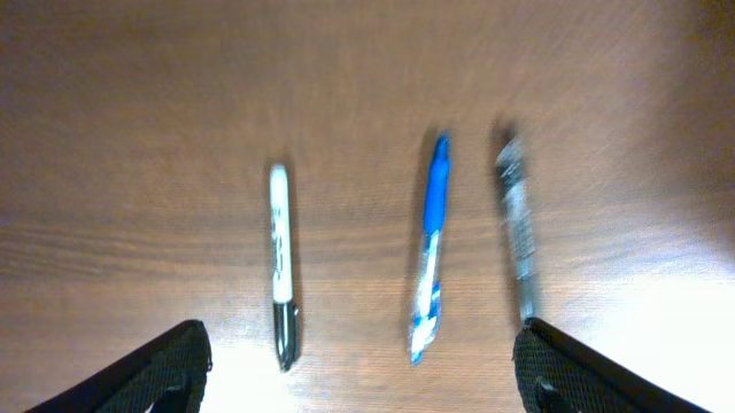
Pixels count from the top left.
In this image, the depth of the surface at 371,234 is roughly 23 cm.
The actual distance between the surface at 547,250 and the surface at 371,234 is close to 11 cm.
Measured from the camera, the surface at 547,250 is 22 cm away.
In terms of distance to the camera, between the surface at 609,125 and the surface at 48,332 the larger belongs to the surface at 48,332.
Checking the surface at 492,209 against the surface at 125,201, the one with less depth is the surface at 492,209.
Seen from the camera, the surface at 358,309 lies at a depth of 24 cm.
